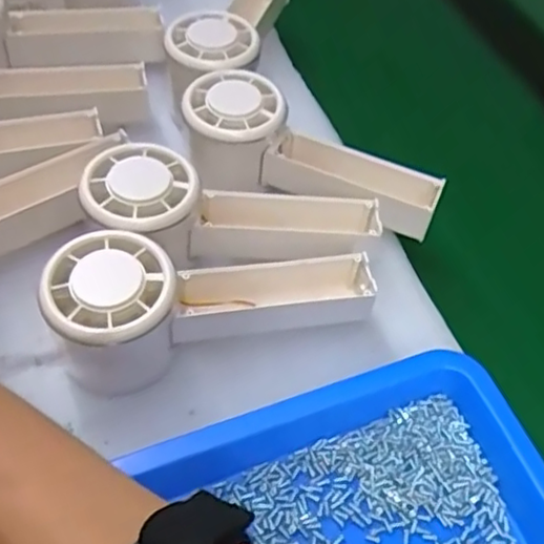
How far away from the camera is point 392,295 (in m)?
0.375

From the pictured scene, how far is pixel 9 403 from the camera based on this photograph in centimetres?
25.9

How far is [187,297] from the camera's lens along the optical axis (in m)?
0.327

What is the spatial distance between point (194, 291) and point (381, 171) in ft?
0.424

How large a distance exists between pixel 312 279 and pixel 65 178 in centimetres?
13.8

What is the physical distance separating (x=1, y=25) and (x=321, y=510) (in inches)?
13.00

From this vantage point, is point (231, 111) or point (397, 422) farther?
point (231, 111)

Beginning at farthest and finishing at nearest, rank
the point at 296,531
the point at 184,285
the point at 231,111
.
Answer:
1. the point at 231,111
2. the point at 184,285
3. the point at 296,531

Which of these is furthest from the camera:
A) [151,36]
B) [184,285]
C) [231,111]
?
[151,36]

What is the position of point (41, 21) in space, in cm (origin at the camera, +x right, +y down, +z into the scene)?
(-14.6, -15.9, 43.4)

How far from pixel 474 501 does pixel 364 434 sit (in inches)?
2.23

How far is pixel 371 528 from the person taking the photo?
295 mm

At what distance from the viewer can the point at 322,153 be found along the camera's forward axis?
1.281 ft

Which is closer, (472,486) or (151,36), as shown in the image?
(472,486)

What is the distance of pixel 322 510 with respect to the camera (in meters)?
0.299

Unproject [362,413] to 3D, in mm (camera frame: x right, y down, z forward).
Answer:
(43, 67, 319)

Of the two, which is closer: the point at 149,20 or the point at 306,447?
the point at 306,447

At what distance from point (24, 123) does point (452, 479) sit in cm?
29.1

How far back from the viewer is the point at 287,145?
0.387m

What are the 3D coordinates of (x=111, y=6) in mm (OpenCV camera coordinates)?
(-106, -176, 451)

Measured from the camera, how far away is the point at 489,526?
0.297 meters

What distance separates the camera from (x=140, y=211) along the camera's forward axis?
322 millimetres

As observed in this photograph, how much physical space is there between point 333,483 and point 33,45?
0.311 m
